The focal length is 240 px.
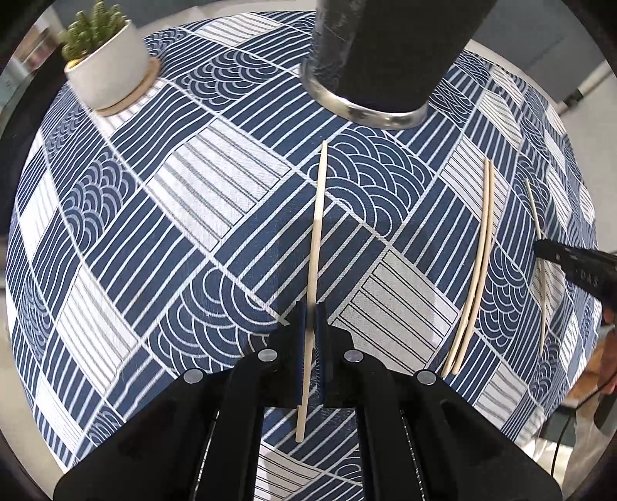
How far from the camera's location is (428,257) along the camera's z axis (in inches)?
5.62

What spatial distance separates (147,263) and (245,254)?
0.065 m

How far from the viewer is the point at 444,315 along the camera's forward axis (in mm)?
137

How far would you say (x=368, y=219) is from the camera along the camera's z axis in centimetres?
14.3

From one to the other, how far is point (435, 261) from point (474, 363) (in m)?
0.091

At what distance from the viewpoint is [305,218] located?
0.139 meters

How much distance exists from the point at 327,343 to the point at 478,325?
0.136 meters

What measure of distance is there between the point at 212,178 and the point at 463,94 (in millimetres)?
282

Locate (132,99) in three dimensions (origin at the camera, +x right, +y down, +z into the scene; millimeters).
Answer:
(-158, -138, 137)

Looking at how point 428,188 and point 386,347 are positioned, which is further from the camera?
point 428,188

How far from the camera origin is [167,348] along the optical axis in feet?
0.382

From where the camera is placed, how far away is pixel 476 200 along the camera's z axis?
0.516 ft

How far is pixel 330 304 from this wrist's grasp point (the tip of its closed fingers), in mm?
14

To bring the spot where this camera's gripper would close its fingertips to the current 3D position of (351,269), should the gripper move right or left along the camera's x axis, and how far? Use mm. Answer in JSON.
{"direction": "right", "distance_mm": 26}

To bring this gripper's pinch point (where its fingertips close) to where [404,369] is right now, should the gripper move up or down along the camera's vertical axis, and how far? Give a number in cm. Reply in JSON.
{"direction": "down", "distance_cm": 4.1}

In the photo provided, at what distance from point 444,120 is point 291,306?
209mm

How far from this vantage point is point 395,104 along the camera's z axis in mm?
142

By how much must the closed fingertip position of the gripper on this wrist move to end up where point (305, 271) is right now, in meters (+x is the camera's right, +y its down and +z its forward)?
(-0.001, -0.023, 0.003)

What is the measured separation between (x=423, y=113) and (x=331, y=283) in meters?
0.164

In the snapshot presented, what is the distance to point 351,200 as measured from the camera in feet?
0.472

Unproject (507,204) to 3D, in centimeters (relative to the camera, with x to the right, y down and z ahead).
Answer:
(19.0, -4.4, 16.2)

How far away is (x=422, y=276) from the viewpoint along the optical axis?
0.140 metres

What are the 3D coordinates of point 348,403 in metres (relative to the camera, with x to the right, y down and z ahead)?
(0.013, 0.048, 0.063)

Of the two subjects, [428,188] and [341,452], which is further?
[428,188]
